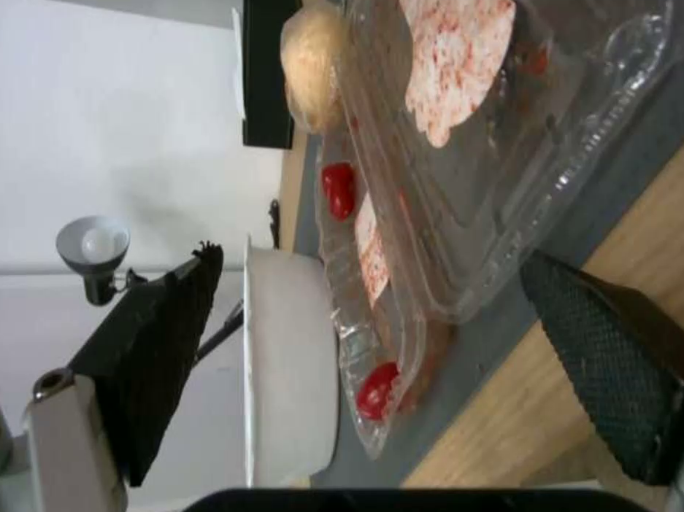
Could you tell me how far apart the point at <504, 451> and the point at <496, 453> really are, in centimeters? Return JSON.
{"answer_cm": 0.6}
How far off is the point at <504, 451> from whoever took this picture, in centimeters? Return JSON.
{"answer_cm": 15.1}
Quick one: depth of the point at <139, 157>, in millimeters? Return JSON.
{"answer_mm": 817}
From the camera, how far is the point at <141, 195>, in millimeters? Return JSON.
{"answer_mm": 879}
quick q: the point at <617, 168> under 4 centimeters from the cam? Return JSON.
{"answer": false}
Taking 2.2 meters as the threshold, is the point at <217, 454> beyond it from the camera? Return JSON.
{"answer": false}
